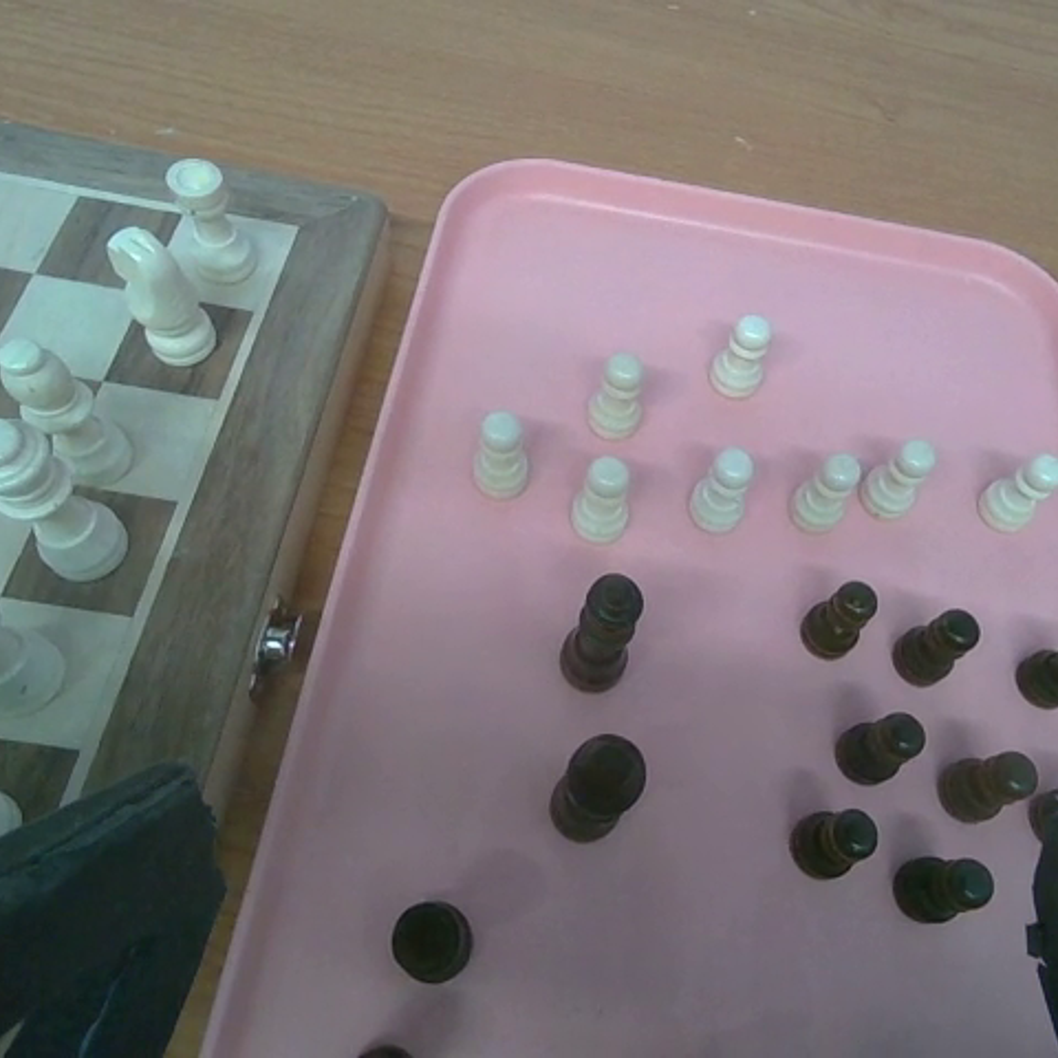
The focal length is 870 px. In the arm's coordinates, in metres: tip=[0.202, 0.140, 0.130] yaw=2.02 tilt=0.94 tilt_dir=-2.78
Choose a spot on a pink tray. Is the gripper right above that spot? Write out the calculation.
Pink tray: pixel (668, 937)
Where the gripper would land: (571, 912)
Offset right in the picture ≈ 0.023 m
Offset up in the picture ≈ -0.005 m
Picture right, in the arm's axes = (cos(yaw), sin(yaw)) = (cos(2.02), sin(2.02)) = (-0.434, 0.901)
Picture up, in the arm's axes = (-sin(yaw), cos(yaw)) = (-0.901, -0.434)
Move = offset right · picture right + offset up · picture up = 0.023 · (-0.434, 0.901) + (-0.005) · (-0.901, -0.434) = (-0.005, 0.023) m
Goal = tip + move = (0.202, 0.140) + (-0.005, 0.023) = (0.197, 0.163) m
Distance to move = √((-0.005)² + 0.023²) = 0.024 m
Lined up (within 0.02 m)? 0.024 ≥ 0.02, so no
